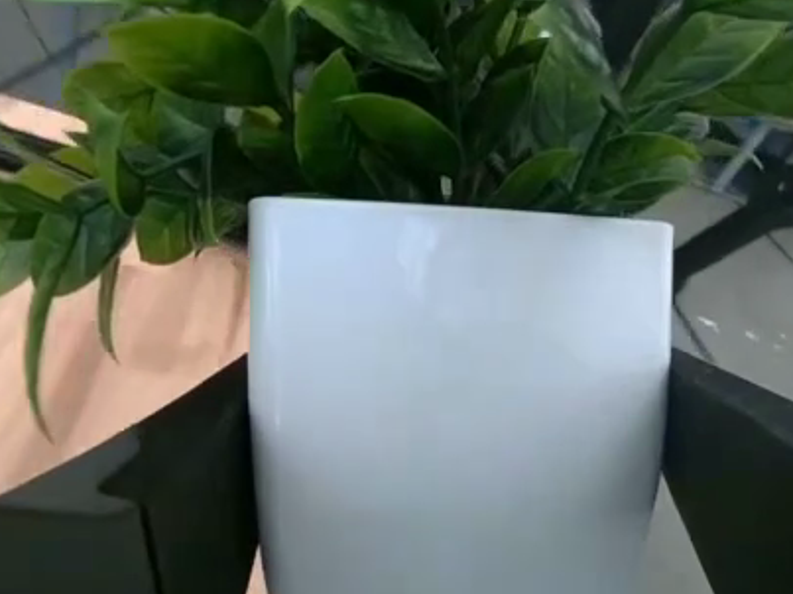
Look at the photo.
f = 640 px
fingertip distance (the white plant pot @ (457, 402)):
3 centimeters
